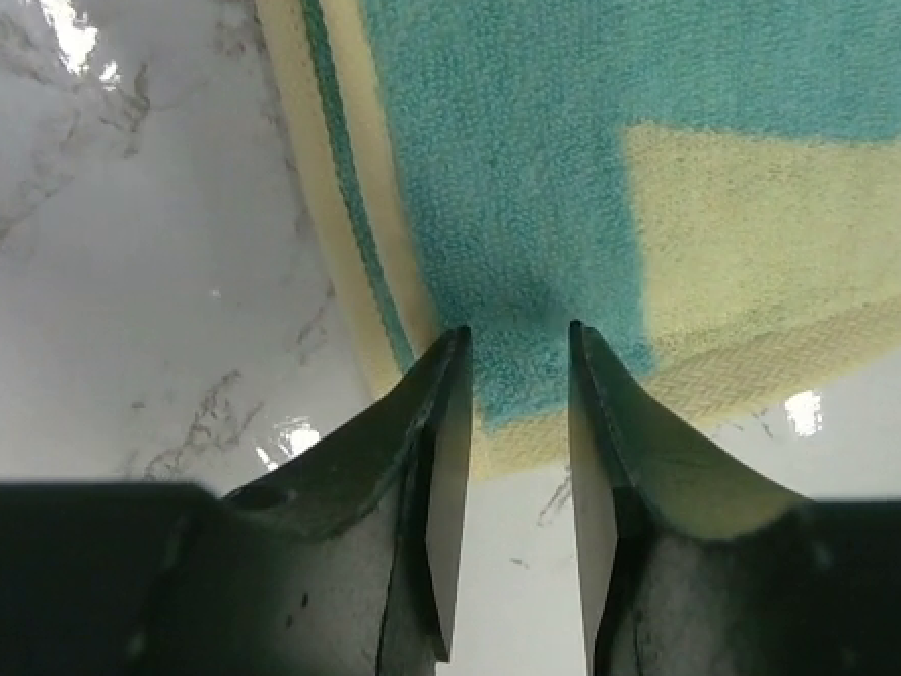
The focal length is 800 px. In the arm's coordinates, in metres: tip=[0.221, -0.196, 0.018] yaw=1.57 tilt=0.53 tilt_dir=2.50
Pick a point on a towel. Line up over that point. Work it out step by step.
Towel: at (745, 63)
Going straight down, the gripper lands at: (506, 332)
Offset right in the image: about 0.046 m
Offset up in the image: about 0.048 m
Image right, in the arm's axes = (cos(yaw), sin(yaw)) = (cos(1.57), sin(1.57)) = (0.001, 1.000)
Image up, in the arm's axes = (-sin(yaw), cos(yaw)) = (-1.000, 0.001)
Move = offset right * image right + offset up * image up = 0.046 * (0.001, 1.000) + 0.048 * (-1.000, 0.001) = (-0.048, 0.046) m
Goal = tip + move = (0.221, -0.196) + (-0.048, 0.046) = (0.173, -0.150) m
Length of the move = sqrt((-0.048)^2 + 0.046^2) = 0.066 m
Already lined up (within 0.02 m)? 0.066 >= 0.02, so no
